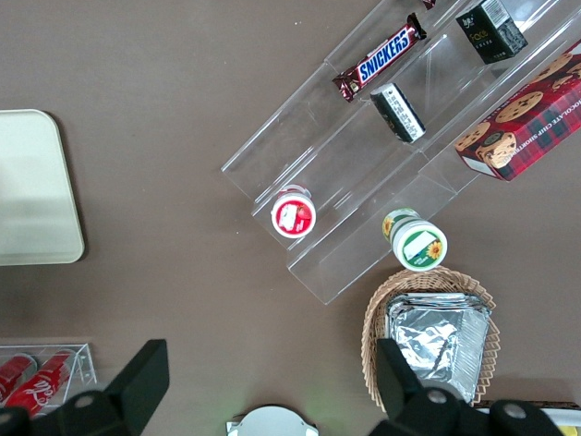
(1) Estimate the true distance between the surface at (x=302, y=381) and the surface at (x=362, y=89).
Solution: Approximately 21 inches
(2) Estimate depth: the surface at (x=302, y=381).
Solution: Approximately 28 inches
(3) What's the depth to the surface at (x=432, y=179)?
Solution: Approximately 19 inches
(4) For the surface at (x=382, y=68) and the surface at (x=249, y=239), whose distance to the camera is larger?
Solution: The surface at (x=249, y=239)
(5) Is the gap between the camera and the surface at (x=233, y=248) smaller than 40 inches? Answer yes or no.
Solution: Yes
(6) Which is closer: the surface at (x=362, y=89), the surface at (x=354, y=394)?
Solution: The surface at (x=362, y=89)
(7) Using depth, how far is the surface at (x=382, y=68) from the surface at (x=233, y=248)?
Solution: Approximately 14 inches
